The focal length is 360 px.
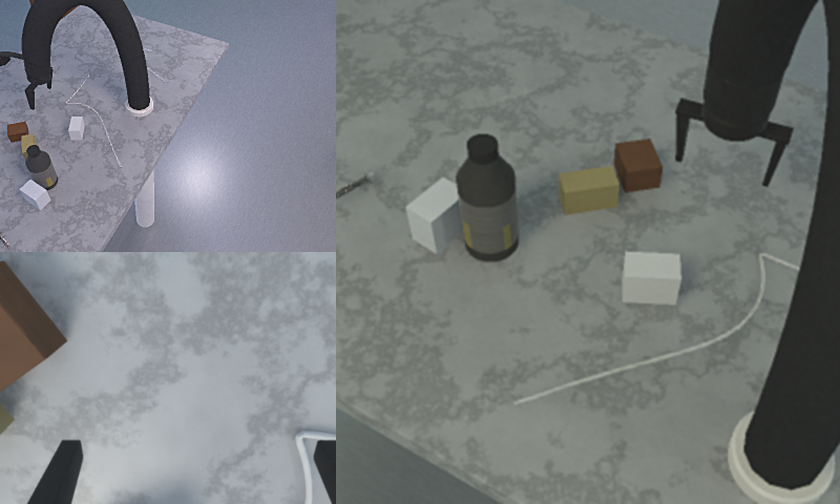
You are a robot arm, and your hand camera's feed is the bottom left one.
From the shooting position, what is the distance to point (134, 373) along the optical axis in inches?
8.08

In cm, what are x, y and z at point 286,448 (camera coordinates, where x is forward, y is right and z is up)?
(22.0, 7.2, -4.3)

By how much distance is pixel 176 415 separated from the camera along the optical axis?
214mm

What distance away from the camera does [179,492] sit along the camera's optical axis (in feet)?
0.76

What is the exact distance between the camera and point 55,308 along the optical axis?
0.636ft

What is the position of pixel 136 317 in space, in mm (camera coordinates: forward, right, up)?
(194, -17, 32)

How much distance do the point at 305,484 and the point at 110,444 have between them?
0.13 m

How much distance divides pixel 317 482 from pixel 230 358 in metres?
0.10

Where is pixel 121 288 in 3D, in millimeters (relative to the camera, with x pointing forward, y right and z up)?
(189, -25, 47)

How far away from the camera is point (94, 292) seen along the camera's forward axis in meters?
0.19

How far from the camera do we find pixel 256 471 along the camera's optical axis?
0.739 ft

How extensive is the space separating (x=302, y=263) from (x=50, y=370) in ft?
0.48

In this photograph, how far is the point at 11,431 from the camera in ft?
0.72

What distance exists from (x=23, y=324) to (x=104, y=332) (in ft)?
0.15

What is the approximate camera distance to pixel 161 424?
0.708 ft

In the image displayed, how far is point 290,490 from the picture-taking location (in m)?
0.23
